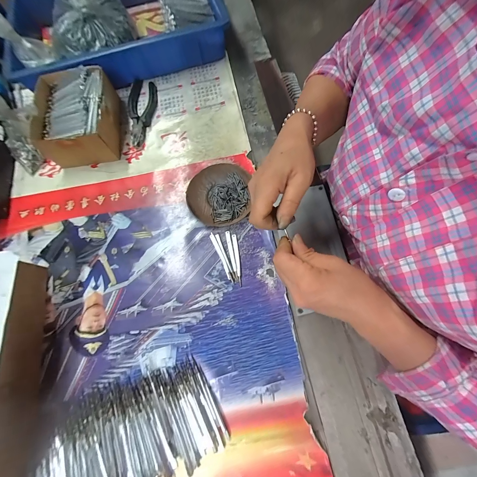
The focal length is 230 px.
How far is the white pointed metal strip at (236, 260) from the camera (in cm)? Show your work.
Edge pixels: (234, 234), (240, 286)
Physical span across the view ≈ 8.5 cm
Span in the image = √((240 − 234)² + (286 − 234)²) = 52 px
Distance = focal length × physical span ÷ span in the image = 230 × 8.5 ÷ 52 = 37.6 cm
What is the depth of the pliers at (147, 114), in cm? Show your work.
Edge pixels: (139, 79), (139, 148)
Physical span across the view ≈ 14.3 cm
Span in the image = 148 − 79 = 69 px
Distance = focal length × physical span ÷ span in the image = 230 × 14.3 ÷ 69 = 47.7 cm
